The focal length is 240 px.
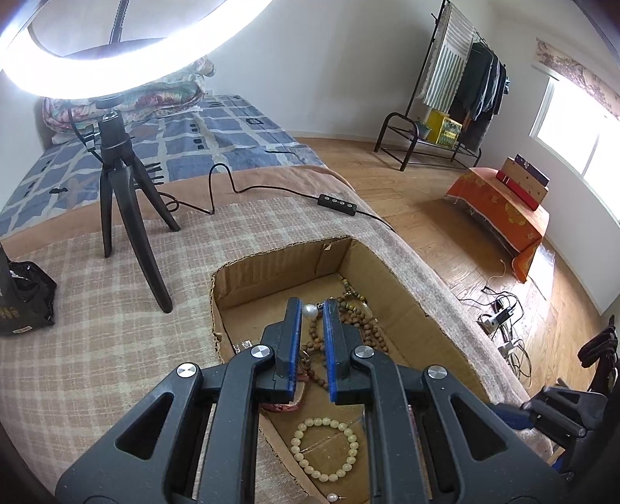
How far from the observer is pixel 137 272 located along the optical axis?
0.23 m

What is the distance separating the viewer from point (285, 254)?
0.23 m

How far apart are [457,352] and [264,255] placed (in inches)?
8.15

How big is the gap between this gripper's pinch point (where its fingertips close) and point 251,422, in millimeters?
83

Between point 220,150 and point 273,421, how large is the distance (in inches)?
22.90

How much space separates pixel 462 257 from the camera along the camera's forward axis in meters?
1.00

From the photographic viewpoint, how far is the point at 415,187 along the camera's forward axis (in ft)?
4.77

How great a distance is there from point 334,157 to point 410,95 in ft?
3.76

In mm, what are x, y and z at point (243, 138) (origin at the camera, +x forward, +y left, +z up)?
(636, 197, 311)

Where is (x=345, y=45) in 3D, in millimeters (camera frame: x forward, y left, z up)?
(1227, -246, 1387)

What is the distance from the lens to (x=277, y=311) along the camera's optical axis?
0.24m

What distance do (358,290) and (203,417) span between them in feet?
0.77

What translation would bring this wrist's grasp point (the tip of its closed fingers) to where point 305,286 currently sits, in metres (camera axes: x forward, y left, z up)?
(0.144, 0.005, -0.014)

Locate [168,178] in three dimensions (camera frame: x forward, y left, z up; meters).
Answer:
(0.411, 0.289, 0.134)

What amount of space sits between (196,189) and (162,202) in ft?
0.43

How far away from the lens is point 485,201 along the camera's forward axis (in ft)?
3.86

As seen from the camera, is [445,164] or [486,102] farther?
[445,164]

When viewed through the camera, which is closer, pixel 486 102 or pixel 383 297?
pixel 383 297

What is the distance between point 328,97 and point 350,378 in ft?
5.98

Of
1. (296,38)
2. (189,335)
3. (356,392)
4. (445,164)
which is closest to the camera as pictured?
(356,392)

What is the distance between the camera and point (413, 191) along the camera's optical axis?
4.575 feet

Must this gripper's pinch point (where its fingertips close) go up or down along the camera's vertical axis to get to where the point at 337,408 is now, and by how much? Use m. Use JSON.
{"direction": "down", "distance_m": 0.114}

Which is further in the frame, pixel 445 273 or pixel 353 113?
pixel 353 113

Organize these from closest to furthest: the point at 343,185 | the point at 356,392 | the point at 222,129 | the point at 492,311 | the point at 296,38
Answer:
1. the point at 356,392
2. the point at 343,185
3. the point at 222,129
4. the point at 492,311
5. the point at 296,38

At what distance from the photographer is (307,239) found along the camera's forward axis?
0.34 meters

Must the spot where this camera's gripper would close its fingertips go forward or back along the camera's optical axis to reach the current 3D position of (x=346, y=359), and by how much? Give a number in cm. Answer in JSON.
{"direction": "back", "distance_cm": 5.4}

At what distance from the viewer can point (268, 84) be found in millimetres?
1261
